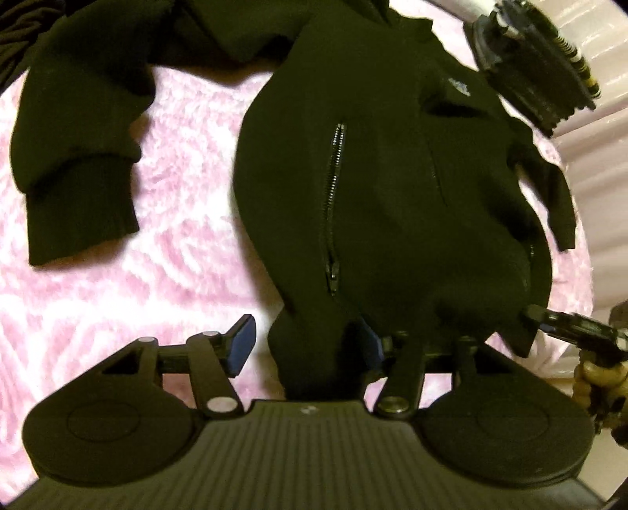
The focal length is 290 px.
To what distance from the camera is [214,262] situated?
0.185 m

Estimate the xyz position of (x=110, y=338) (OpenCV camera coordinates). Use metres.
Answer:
(-0.125, 0.054, 0.142)

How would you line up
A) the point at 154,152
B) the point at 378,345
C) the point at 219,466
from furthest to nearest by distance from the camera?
the point at 154,152 → the point at 378,345 → the point at 219,466

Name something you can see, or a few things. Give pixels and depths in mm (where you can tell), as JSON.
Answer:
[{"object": "pink fuzzy blanket", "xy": [117, 298], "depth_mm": 151}, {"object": "black zip jacket", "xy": [384, 188]}, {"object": "ribbed cuff", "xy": [79, 212]}]

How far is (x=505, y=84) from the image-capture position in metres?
0.515

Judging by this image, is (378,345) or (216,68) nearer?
(378,345)

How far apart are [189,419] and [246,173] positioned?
0.161m

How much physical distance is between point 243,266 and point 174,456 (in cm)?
15.6

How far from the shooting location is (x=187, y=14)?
0.187 metres

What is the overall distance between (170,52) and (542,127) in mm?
912

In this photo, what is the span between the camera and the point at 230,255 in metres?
0.191

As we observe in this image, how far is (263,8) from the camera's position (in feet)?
0.745

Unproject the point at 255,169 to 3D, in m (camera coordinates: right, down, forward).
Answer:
(-0.039, -0.054, 0.187)

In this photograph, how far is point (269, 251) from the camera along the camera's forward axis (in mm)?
174

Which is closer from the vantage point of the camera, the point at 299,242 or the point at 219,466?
the point at 219,466

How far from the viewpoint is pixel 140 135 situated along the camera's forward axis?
7.04 inches

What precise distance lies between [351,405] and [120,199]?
0.170 m

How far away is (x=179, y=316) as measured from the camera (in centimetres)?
16.6
